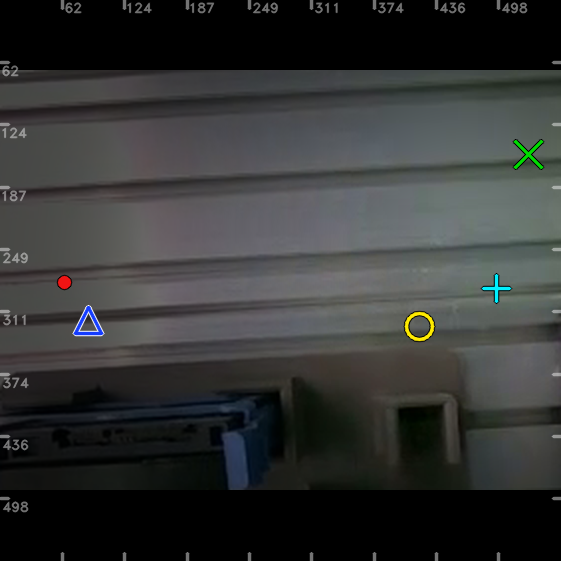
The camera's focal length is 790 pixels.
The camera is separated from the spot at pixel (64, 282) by 38 cm.
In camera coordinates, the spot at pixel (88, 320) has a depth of 38 cm.
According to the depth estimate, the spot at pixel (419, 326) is 37 cm from the camera.
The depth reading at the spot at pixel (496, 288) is 37 cm.
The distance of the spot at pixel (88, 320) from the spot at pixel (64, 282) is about 2 cm.
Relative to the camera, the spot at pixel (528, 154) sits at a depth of 38 cm.
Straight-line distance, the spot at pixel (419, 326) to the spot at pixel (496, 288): 4 cm.
